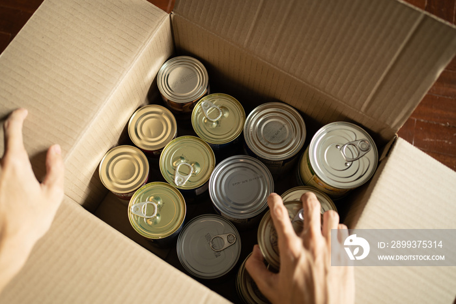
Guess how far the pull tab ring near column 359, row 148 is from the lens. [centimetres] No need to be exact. about 40 cm
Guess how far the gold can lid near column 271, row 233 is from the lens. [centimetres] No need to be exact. about 36 cm
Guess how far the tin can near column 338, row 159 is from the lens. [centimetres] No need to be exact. about 40 cm
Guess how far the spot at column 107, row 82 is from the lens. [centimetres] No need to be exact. about 40 cm
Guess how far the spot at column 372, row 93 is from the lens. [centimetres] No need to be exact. about 38 cm
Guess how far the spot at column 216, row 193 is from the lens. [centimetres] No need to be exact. about 43 cm
